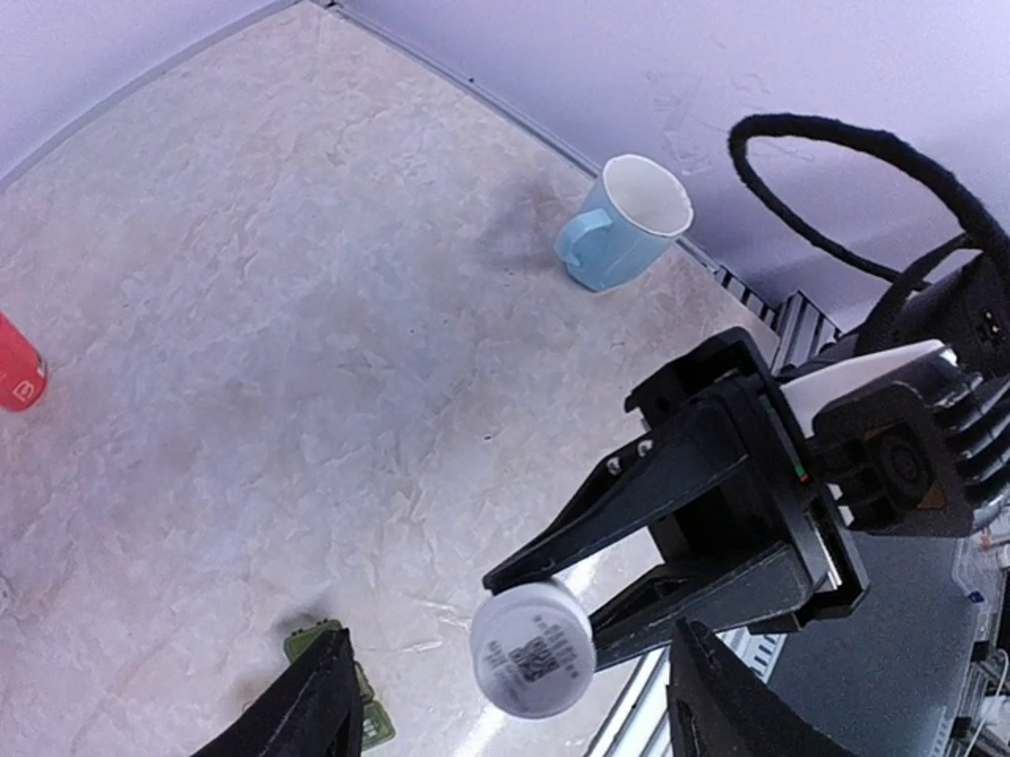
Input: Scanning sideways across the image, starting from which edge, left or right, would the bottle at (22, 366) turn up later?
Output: right
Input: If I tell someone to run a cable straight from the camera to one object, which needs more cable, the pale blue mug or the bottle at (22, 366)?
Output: the pale blue mug
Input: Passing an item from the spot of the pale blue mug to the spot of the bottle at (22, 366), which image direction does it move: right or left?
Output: left
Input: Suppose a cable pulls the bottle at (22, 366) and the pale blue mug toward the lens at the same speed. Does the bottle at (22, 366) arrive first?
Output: yes
